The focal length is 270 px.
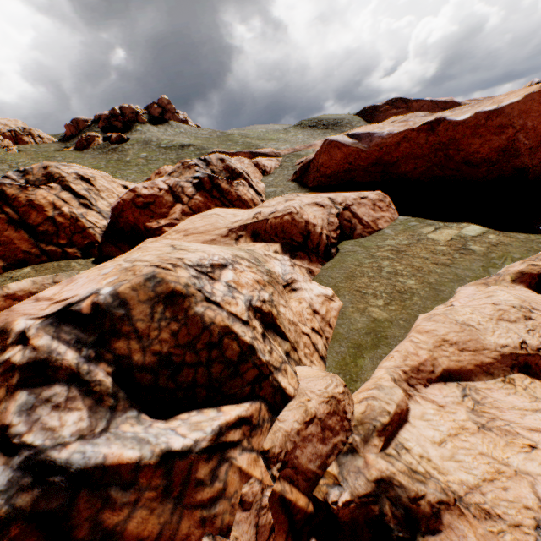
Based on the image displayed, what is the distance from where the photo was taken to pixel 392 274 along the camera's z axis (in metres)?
17.5

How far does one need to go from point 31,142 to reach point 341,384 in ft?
282

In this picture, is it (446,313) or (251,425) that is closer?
(251,425)

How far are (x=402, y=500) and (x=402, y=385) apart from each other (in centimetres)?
349

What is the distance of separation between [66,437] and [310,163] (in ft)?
117

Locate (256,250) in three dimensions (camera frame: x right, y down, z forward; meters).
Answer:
(-0.83, -1.19, 16.17)

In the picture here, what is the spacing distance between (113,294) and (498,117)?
33011 millimetres

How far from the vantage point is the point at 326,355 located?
12.6 meters

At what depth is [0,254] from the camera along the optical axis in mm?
21516

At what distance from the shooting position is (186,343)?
749cm

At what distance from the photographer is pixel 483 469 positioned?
702cm

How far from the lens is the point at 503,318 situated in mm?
10828

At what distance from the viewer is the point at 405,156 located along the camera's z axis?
2962cm

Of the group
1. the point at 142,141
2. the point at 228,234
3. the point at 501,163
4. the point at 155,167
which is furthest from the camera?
the point at 142,141

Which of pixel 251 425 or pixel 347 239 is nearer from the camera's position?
pixel 251 425

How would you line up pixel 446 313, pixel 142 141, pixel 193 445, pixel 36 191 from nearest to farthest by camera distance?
pixel 193 445 → pixel 446 313 → pixel 36 191 → pixel 142 141

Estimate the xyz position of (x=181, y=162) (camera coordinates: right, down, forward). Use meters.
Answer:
(-9.46, -11.44, 28.70)

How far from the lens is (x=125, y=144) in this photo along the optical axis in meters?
59.6

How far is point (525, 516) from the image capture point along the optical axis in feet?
20.0

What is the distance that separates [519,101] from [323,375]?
30.6 m

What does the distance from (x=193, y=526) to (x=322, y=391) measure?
14.8ft

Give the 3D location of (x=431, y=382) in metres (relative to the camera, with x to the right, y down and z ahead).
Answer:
(5.67, 3.94, 9.52)

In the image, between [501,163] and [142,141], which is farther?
[142,141]
